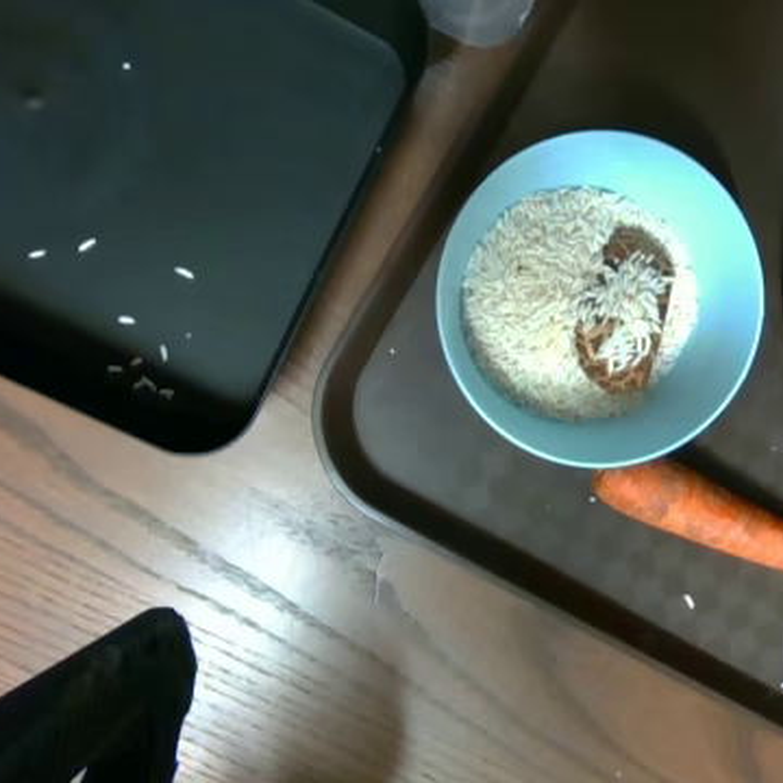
Is the light-blue bowl @ (x=620, y=162) lost if only the right half of the frame is kept?
Options: no | yes
-> no
A stop to keep the carrot from being shoved away by the gripper should go on which side of the carrot, left or right, in the camera's view?
Options: left | right
-> right
